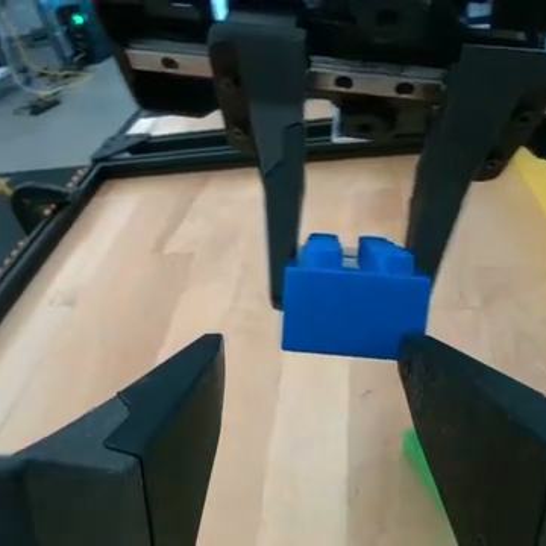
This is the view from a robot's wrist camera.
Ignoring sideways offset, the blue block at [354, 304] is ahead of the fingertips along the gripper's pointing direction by 0.8 cm.
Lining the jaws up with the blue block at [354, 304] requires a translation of 0.9 cm right and 1.1 cm up.
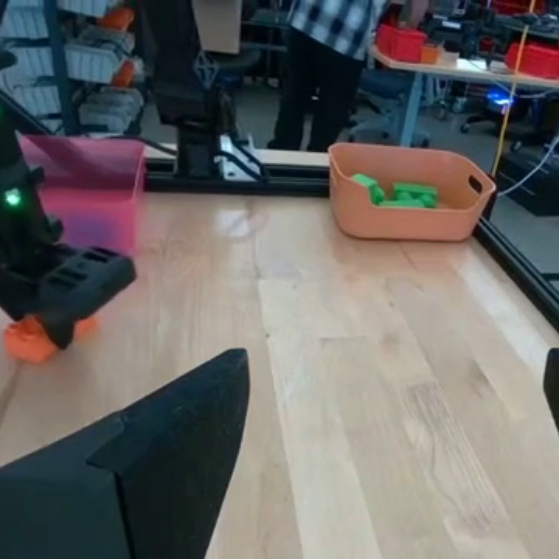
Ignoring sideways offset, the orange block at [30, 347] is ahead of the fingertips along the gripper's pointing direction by 23.7 cm.
